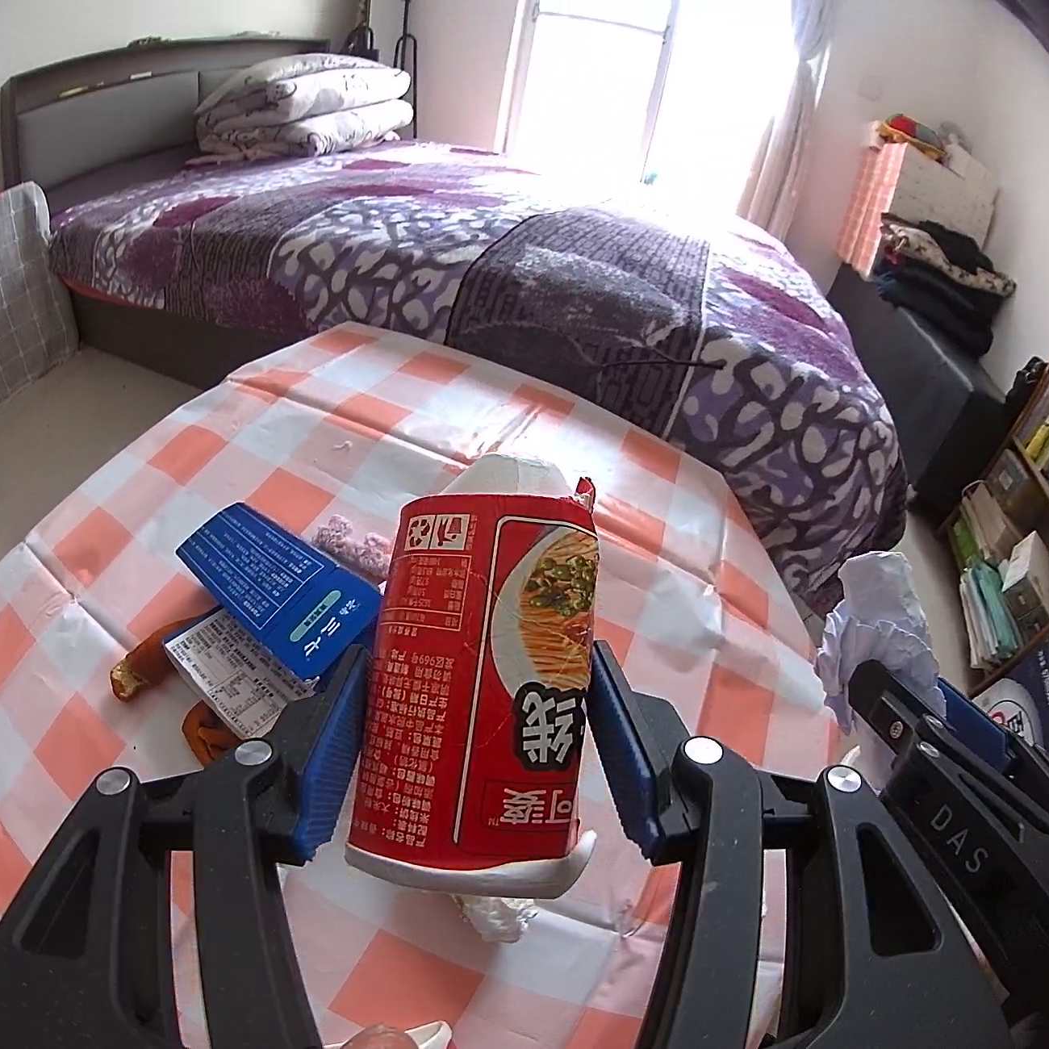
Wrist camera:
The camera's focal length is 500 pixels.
**Question:** Can you estimate how wide the red noodle cup actually is (cm)? A rough figure will do. Digits only.
**Answer:** 5

**Question:** Please tell me the depth of the red noodle cup as seen from the camera. Measure in cm. A rough figure will do. Digits only.
**Answer:** 10

**Question:** The blue box seen at 297,603 to the red noodle cup seen at 481,668, how far (cm)? A rough figure will do. Digits only.
**Answer:** 16

